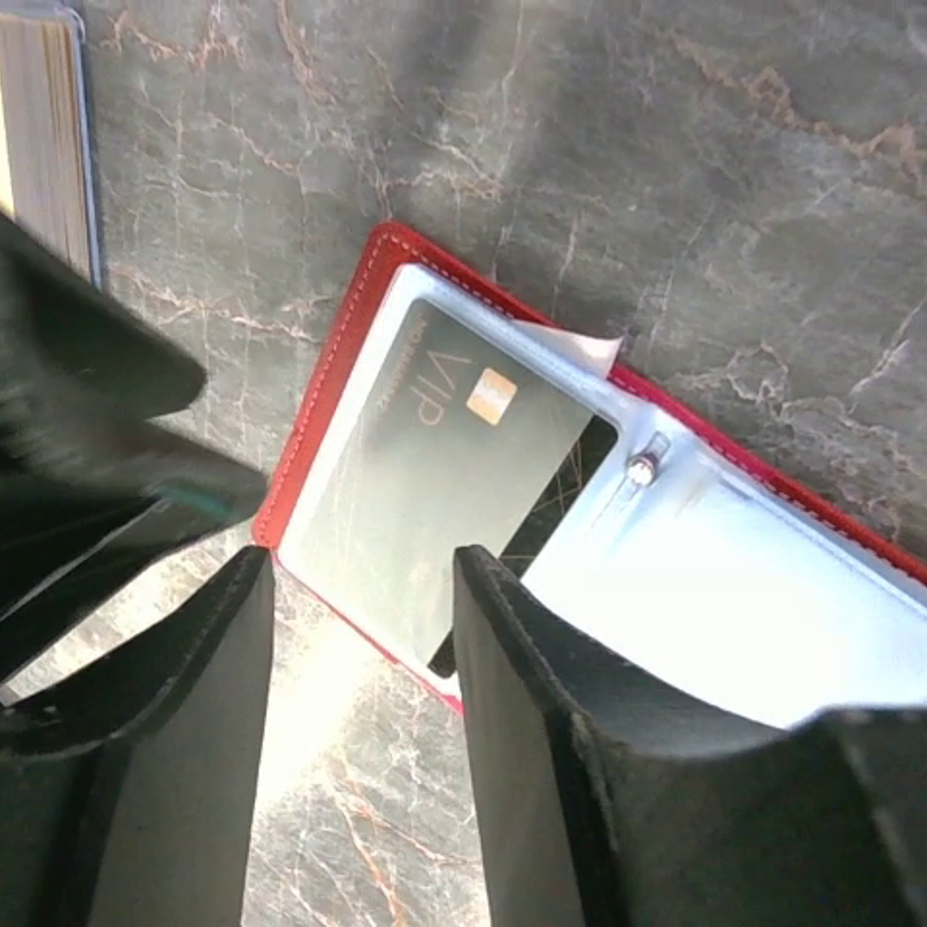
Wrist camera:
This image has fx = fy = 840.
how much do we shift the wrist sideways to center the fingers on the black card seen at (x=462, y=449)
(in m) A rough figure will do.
0.02 right
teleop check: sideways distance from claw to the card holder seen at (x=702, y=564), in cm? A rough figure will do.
7 right
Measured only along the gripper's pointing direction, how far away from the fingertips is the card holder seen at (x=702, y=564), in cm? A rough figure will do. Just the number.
1
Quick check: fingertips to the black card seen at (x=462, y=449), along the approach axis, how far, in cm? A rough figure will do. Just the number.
4
